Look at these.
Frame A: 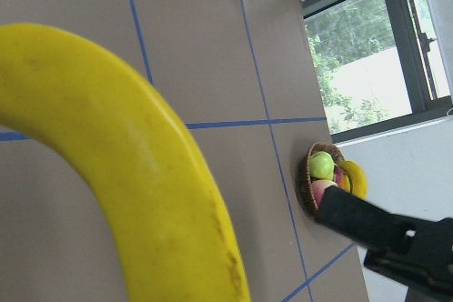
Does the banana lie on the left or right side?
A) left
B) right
A
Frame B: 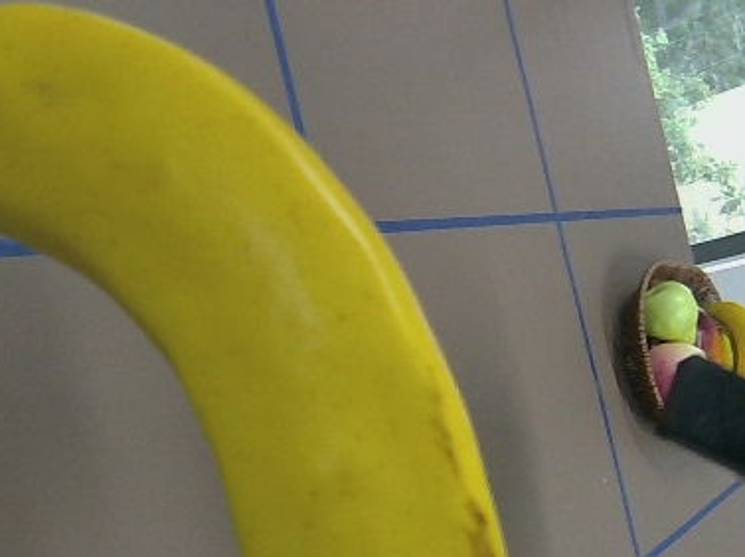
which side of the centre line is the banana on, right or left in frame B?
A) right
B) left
B
